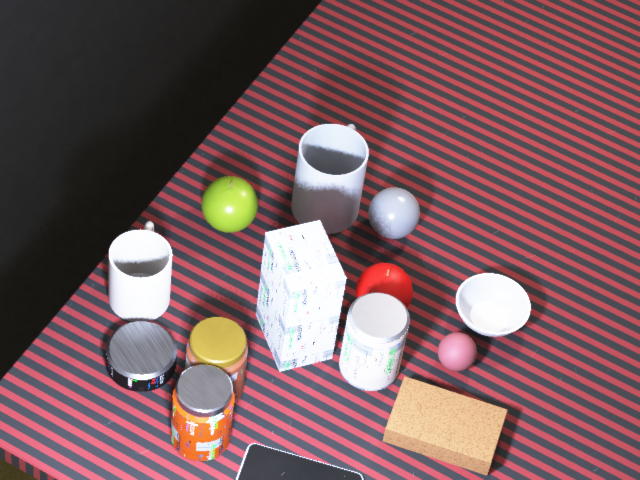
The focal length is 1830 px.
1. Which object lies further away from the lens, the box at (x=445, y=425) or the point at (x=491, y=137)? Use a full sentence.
As for the box at (x=445, y=425) and the point at (x=491, y=137), the farther away is the point at (x=491, y=137).
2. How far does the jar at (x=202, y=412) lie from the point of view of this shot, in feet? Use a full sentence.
From the viewpoint of this photo, the jar at (x=202, y=412) is 7 feet away.
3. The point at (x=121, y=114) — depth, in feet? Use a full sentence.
The camera depth at the point at (x=121, y=114) is 9 feet.
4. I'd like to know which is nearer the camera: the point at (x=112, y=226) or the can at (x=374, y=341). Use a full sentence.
For the point at (x=112, y=226) versus the can at (x=374, y=341), closer to the camera is the can at (x=374, y=341).
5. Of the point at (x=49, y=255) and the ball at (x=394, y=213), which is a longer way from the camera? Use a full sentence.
Of the point at (x=49, y=255) and the ball at (x=394, y=213), the more distant from the viewpoint is the point at (x=49, y=255).
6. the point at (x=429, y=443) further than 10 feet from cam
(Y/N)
N
